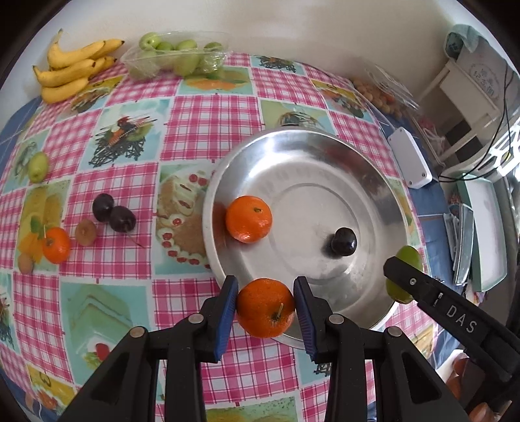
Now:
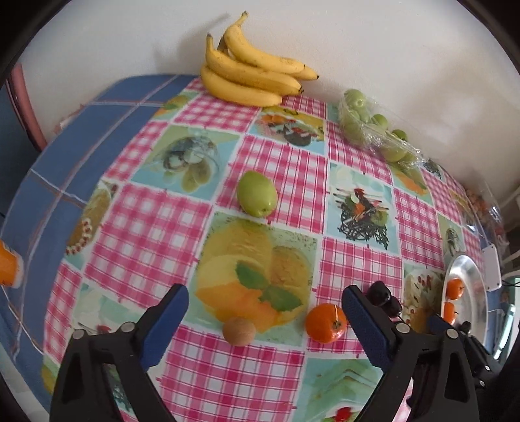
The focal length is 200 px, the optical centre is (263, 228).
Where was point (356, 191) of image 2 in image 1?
[119, 121]
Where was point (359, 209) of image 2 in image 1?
[117, 135]
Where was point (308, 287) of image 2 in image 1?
[59, 220]
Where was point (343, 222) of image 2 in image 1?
[95, 155]
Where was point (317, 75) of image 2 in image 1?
[121, 41]
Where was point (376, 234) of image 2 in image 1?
[128, 150]
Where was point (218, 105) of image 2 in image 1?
[51, 109]
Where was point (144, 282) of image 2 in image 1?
[4, 252]
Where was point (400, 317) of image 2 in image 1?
[150, 232]
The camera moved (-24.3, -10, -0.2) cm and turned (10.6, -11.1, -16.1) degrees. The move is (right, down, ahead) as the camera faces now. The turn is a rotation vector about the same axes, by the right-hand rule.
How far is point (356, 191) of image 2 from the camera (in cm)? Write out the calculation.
Match in image 1: (119, 121)
Lens distortion: too large to triangulate
Estimated depth ≈ 25.6 cm
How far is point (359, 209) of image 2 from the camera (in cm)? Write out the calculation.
Match in image 1: (117, 135)
Lens distortion: too large to triangulate
Estimated depth ≈ 24.4 cm
